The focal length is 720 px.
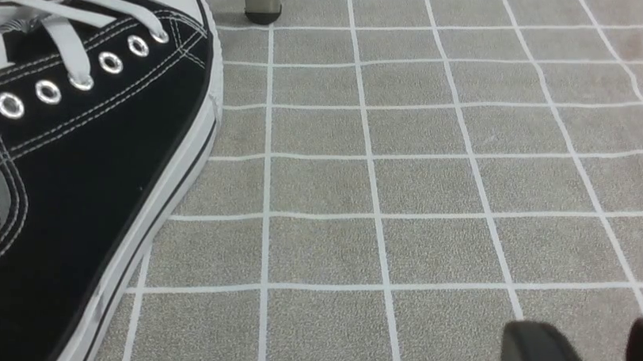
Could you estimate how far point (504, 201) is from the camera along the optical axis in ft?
1.05

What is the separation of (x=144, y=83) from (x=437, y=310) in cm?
14.3

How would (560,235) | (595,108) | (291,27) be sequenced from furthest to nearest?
(291,27) > (595,108) > (560,235)

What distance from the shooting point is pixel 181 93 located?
300 millimetres

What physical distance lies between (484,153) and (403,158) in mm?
39

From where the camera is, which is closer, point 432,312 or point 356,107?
point 432,312

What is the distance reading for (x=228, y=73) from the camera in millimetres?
406

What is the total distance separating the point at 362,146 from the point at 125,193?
13.0 centimetres

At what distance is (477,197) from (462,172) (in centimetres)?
1.8

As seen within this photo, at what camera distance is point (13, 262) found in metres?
0.21

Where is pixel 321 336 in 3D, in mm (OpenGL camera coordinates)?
(0, -58, -266)

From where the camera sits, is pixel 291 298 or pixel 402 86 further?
pixel 402 86

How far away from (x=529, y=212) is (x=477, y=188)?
0.03m

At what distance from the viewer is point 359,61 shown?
1.349 ft

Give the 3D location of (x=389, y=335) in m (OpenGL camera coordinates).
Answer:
(0.025, -0.058, -0.266)

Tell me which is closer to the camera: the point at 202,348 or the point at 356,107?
the point at 202,348

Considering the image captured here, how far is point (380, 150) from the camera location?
35.1cm

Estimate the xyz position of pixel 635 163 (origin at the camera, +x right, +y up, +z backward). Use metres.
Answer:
(0.146, 0.008, -0.340)

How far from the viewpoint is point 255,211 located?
0.32 m

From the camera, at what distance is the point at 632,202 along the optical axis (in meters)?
0.32

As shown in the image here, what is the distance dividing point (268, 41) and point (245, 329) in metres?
0.21

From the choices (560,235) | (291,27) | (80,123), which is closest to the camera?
(80,123)

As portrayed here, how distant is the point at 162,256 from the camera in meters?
0.30
